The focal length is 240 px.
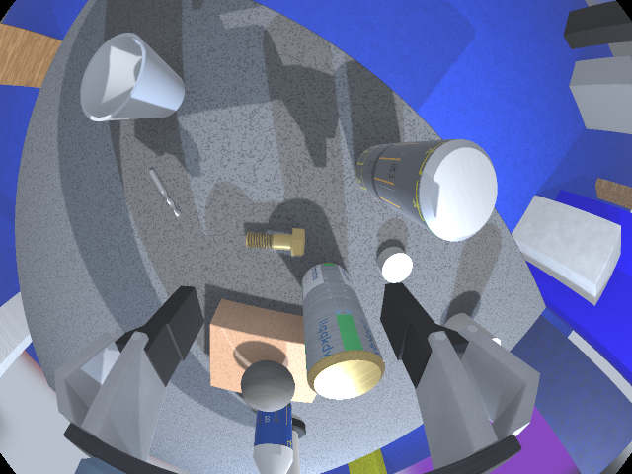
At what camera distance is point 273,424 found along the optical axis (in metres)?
0.260

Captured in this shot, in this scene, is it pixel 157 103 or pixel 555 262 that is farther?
pixel 555 262

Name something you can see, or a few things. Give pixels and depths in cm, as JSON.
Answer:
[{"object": "cap", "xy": [394, 265], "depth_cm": 23.9}, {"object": "can", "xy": [338, 336], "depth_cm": 14.4}, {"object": "ball", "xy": [268, 385], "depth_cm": 18.8}, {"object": "bolt", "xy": [278, 241], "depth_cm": 22.0}, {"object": "cup", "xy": [120, 78], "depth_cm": 12.8}, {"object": "box", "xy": [256, 342], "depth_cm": 22.3}]

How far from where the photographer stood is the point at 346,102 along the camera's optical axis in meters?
0.200

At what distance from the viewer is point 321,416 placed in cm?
36.1

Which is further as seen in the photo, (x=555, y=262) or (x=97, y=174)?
(x=555, y=262)

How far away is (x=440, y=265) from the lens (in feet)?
0.877

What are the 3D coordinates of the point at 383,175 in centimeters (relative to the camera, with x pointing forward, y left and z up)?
(14.6, -4.4, 4.0)

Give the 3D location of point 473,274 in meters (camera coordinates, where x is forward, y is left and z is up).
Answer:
(0.278, -0.219, -0.051)

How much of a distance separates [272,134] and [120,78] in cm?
16.2

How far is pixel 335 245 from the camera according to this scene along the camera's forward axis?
247 millimetres

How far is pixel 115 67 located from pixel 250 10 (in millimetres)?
142

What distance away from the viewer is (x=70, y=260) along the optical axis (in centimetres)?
22.4

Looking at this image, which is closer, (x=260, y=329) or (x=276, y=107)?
(x=276, y=107)

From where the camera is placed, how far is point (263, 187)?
0.222 meters

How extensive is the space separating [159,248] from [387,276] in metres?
0.258

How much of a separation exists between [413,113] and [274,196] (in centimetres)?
16.6

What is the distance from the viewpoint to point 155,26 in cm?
14.6
